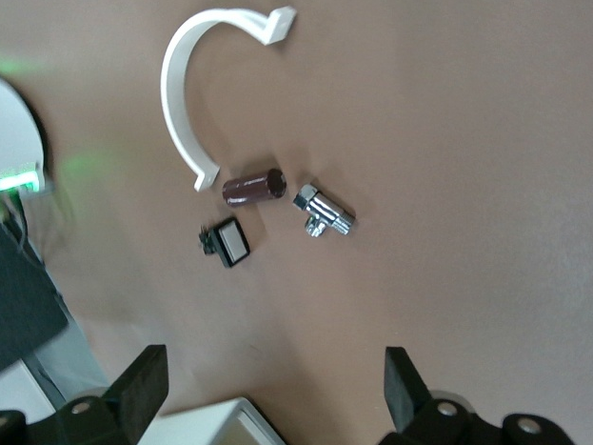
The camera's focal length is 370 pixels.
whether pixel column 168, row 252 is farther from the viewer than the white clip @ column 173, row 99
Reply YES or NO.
YES

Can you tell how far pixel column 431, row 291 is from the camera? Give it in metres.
I'd say 0.338 metres.

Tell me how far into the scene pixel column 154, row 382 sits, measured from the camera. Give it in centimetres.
Maybe 13.7 centimetres.

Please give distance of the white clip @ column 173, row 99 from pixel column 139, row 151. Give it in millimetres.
About 110 millimetres, straight-line.

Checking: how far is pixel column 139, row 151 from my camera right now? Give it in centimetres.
It's 45.2 centimetres away.

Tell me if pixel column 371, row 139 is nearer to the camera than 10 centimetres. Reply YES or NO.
NO

